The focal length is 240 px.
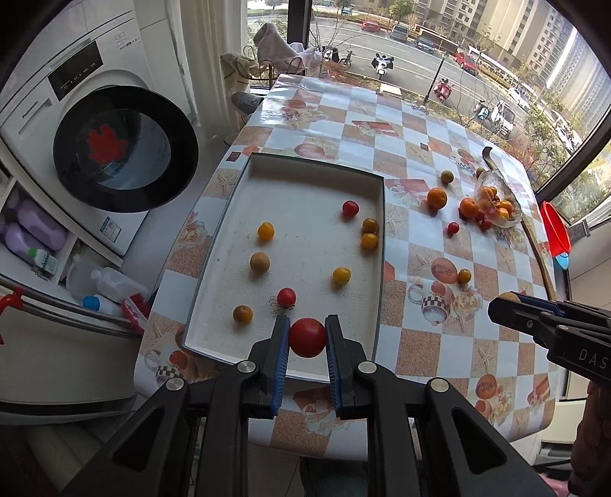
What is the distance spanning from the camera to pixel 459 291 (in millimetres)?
312

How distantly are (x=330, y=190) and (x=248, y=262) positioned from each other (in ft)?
0.554

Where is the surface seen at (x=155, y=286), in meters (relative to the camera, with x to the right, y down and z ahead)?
(-0.624, 0.105, 0.816)

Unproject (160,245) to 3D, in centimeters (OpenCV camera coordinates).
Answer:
(-64.2, -7.0, 88.0)

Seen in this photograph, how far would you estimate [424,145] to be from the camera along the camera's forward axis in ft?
1.437

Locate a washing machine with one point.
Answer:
[96,145]

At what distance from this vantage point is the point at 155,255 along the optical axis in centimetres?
86.2

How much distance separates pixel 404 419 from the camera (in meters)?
0.054

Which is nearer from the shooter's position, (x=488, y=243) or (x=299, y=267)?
(x=299, y=267)

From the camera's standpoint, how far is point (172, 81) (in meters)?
0.846

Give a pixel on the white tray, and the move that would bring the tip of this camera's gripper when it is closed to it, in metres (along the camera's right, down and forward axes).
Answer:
(306, 252), offset (-0.002, -0.046, 0.182)

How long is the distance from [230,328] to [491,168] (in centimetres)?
68.0

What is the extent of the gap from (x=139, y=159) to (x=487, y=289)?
1.051 m

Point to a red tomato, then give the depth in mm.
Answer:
[307,337], 112 mm

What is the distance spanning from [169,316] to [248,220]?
174 mm

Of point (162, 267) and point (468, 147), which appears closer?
point (468, 147)

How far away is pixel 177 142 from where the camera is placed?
1.678ft

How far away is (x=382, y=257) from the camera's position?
11.31 inches

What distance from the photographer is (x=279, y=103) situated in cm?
45.5
